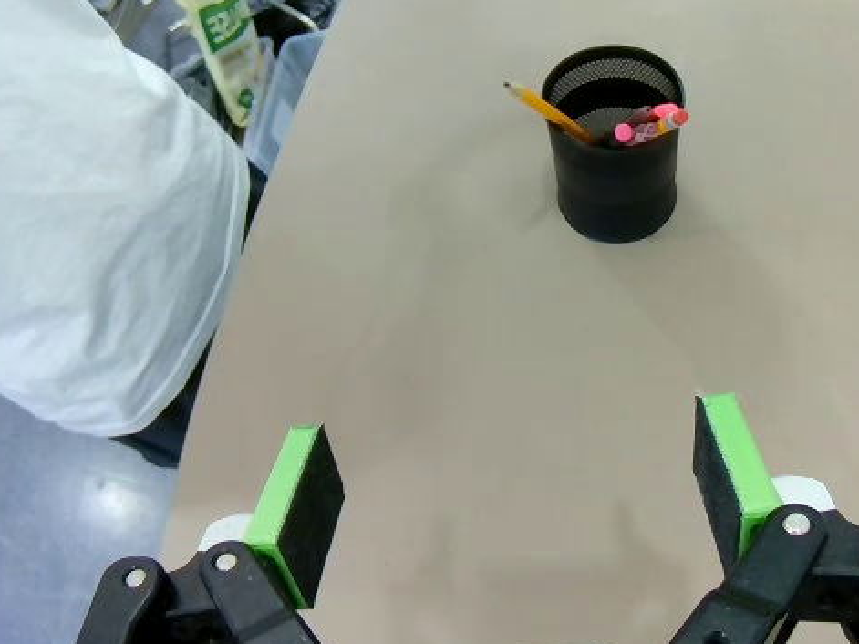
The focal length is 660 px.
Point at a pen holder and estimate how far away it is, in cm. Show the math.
Location: (617, 192)
Opposite edges: (612, 46), (612, 241)
Size in the image = 241 - 46 = 195 px
Actual size: about 12.5 cm
Depth = focal length * actual size / size in the image = 660 * 12.5 / 195 = 42.3 cm
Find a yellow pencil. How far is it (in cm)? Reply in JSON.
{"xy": [568, 128], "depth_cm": 35.9}
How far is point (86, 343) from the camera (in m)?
0.473
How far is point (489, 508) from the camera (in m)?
0.361
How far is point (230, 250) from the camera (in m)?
0.605
